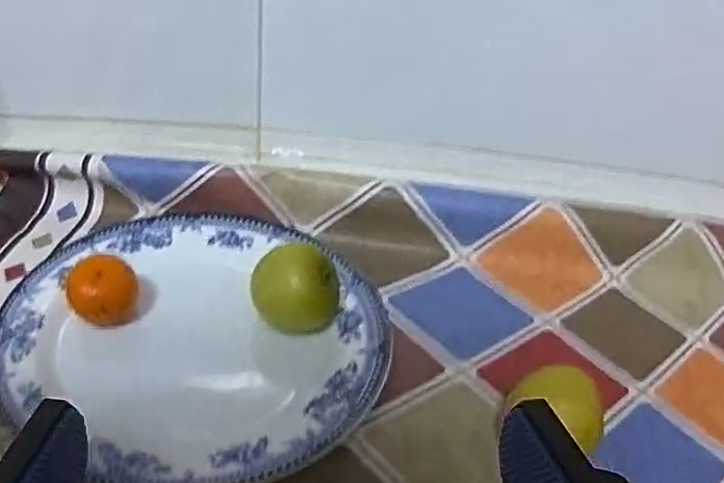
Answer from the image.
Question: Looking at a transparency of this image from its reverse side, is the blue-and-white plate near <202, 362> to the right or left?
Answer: Right.

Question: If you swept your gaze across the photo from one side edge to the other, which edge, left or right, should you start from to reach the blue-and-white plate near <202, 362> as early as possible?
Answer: Left.

